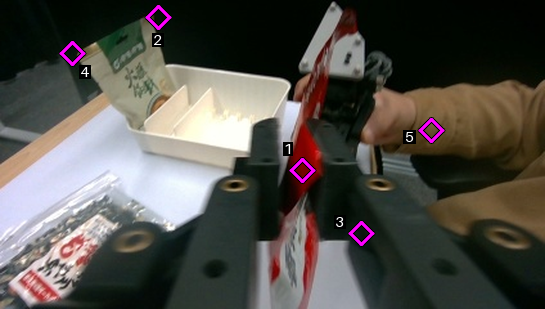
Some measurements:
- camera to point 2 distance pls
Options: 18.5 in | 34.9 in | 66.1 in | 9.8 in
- 34.9 in
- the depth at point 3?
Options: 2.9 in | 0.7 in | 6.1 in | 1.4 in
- 2.9 in
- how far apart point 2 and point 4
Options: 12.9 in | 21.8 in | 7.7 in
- 21.8 in
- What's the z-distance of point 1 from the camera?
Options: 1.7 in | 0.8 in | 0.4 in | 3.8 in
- 3.8 in
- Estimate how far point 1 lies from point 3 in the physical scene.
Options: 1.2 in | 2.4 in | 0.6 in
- 1.2 in
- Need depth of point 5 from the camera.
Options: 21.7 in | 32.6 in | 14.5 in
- 14.5 in
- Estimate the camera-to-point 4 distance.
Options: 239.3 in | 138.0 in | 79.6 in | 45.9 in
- 45.9 in
